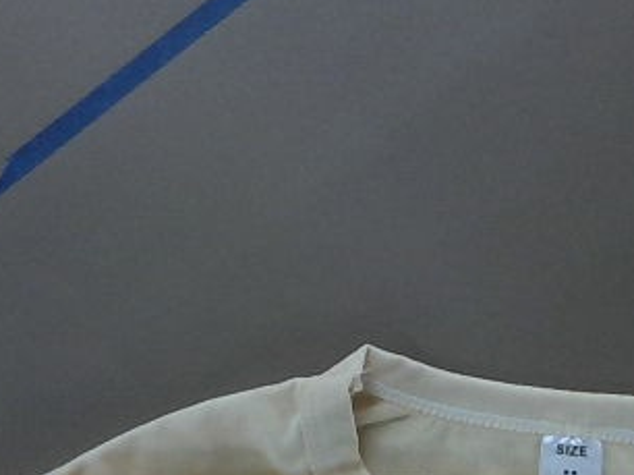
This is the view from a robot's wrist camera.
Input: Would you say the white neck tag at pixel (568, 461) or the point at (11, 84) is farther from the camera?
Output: The more distant is the point at (11, 84).
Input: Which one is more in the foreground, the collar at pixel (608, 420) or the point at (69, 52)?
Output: The collar at pixel (608, 420) is the nearer one.
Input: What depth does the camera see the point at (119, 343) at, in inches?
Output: 13.9 inches from the camera.
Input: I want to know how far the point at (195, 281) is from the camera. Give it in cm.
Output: Its depth is about 35.0 centimeters.
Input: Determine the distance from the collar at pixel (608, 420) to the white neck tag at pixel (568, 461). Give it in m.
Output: That's roughly 0.019 meters.
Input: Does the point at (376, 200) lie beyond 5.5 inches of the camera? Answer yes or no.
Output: Yes.
